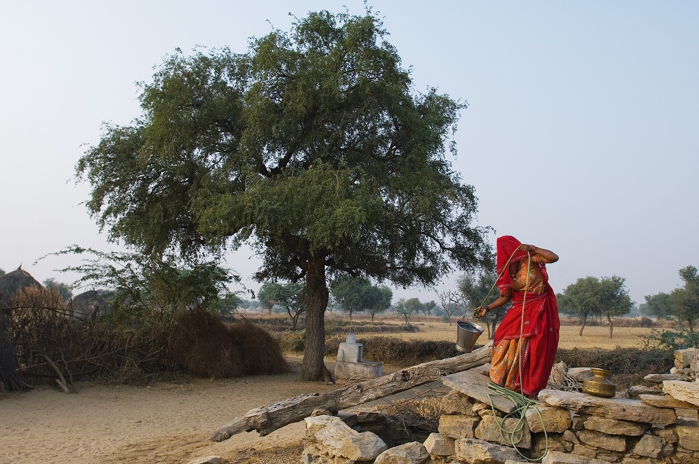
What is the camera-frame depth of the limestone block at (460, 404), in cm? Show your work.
Edges: (440, 402), (472, 402)
True size parallel to the image plane ≈ 34.4 cm
Apparent size = 472 - 440 = 32 px
Focal length ≈ 510 px
Distance from the camera = focal length × true size / apparent size = 510 × 34.4 / 32 = 548.2 cm
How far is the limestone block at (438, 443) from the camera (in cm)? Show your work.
Edges: (423, 444), (454, 444)
True size parallel to the image plane ≈ 32.6 cm
Apparent size = 454 - 423 = 31 px
Distance from the camera = focal length × true size / apparent size = 510 × 32.6 / 31 = 536.3 cm
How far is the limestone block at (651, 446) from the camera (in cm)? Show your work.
Edges: (636, 443), (662, 449)
True size parallel to the image plane ≈ 23.9 cm
Apparent size = √((662 - 636)² + (449 - 443)²) = 27 px
Distance from the camera = focal length × true size / apparent size = 510 × 23.9 / 27 = 451.4 cm
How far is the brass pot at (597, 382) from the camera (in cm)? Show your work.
Edges: (582, 386), (615, 386)
True size parallel to the image plane ≈ 32.5 cm
Apparent size = 615 - 582 = 33 px
Distance from the camera = focal length × true size / apparent size = 510 × 32.5 / 33 = 502.3 cm
